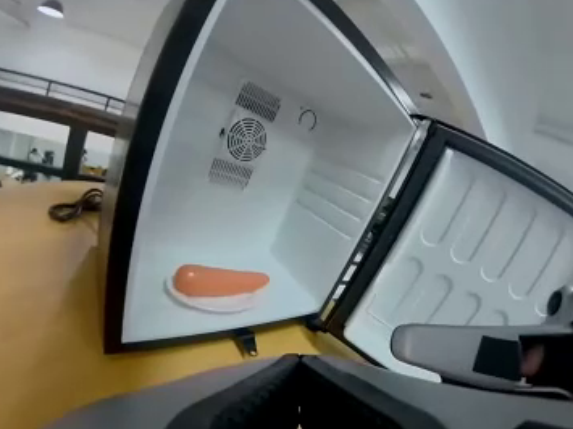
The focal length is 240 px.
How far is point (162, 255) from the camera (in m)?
0.423
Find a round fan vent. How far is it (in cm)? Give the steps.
Position in the image: (247, 137)
Opposite edges: (246, 118), (246, 160)
Span in the image = 160 - 118 = 42 px
Real span ≈ 8.2 cm
Distance = focal length × real span / span in the image = 240 × 8.2 / 42 = 46.9 cm
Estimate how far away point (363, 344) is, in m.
0.416
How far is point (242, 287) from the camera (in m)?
0.421
